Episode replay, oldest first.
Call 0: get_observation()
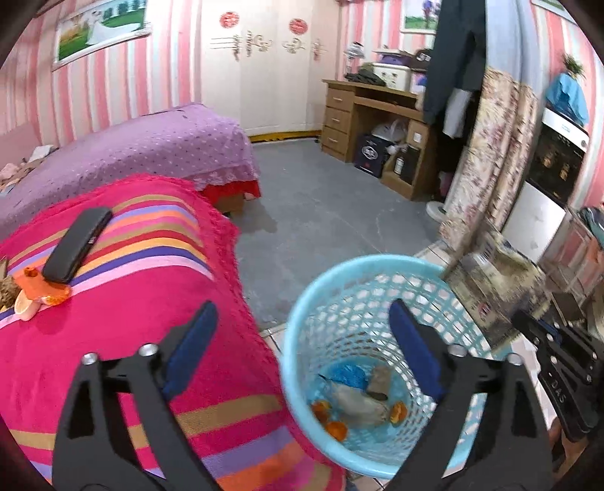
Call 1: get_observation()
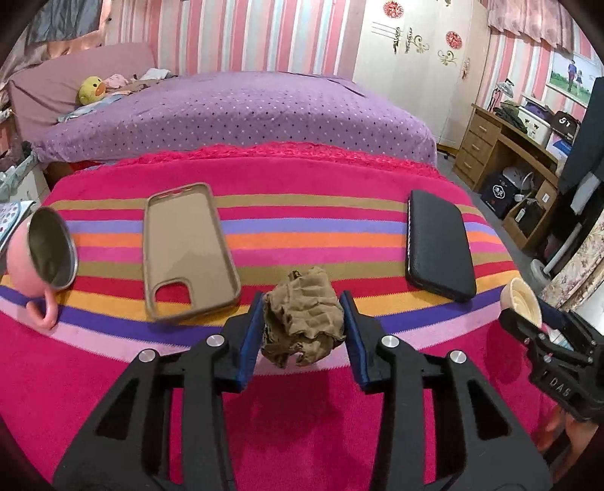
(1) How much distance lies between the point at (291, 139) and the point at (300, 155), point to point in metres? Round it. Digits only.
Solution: 0.57
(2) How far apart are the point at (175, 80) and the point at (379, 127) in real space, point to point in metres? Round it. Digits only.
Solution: 1.73
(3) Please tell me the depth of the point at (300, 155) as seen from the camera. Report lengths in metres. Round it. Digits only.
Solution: 0.29
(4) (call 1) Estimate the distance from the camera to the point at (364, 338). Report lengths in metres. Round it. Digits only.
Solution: 0.08
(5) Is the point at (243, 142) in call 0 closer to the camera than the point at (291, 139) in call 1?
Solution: no
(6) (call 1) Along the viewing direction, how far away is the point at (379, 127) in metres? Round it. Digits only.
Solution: 0.79
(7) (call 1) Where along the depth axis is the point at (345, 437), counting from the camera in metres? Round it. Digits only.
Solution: 0.10
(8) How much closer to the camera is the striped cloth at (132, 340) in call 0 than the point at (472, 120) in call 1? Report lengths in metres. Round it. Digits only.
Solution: 1.37
